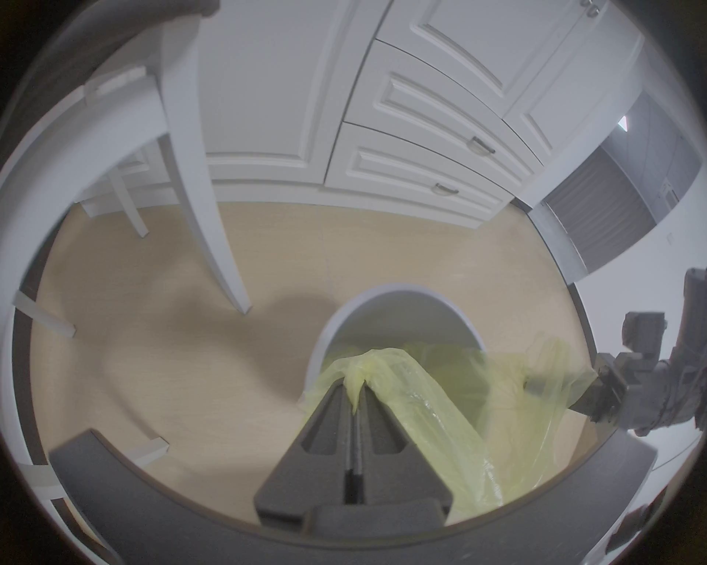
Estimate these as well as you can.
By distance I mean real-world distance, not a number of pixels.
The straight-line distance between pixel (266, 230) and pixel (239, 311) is 8.9 in.
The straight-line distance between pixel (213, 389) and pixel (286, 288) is 10.1 in.
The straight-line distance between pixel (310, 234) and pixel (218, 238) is 13.5 in.
